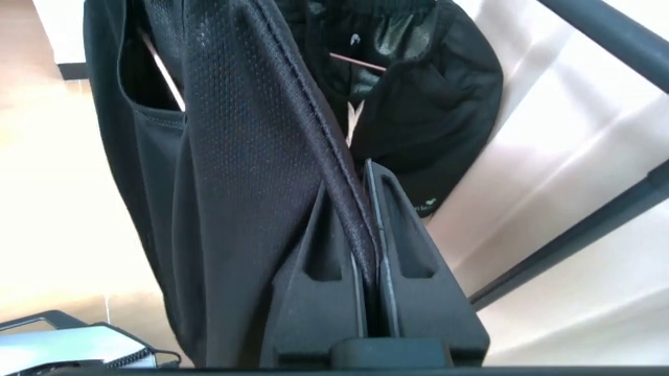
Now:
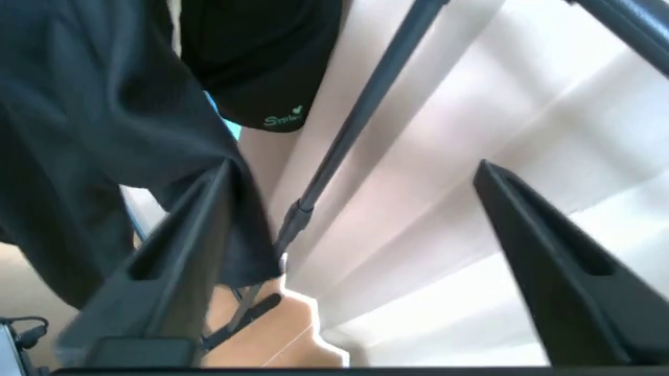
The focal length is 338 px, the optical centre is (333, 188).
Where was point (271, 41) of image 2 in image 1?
[421, 145]
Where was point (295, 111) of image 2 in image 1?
[428, 202]
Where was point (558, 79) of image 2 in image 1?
out of view
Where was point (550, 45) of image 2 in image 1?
out of view
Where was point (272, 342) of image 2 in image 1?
out of view
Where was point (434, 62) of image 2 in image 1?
[593, 182]
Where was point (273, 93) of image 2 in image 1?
[412, 187]
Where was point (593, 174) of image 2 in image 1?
out of view
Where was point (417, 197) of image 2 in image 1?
[553, 310]
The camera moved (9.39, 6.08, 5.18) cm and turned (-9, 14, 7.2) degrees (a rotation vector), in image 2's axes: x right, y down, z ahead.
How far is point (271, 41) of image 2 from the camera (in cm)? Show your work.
Match in image 1: (421, 145)
Lens distortion: small
Corrected for the turn = (421, 145) rotated by (9, -14, -7.2) degrees = (329, 86)
Parallax in x = 329 - 271 = 58 px
Pixels from centre = 329 - 333 = -4 px
Depth = (focal length * move right - pixels from centre * move ahead) / parallax = (338 * 9.39 - (-4) * 5.18) / 58 = (3173.82 - (-20.72)) / 58 = 3194.54 / 58 = 55.1 cm
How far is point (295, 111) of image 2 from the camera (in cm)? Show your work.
Match in image 1: (428, 202)
Lens distortion: small
Corrected for the turn = (428, 202) rotated by (9, -14, -7.2) degrees = (341, 142)
Parallax in x = 341 - 295 = 46 px
Pixels from centre = 341 - 333 = 8 px
Depth = (focal length * move right - pixels from centre * move ahead) / parallax = (338 * 9.39 - 8 * 5.18) / 46 = (3173.82 - 41.44) / 46 = 3132.38 / 46 = 68.1 cm
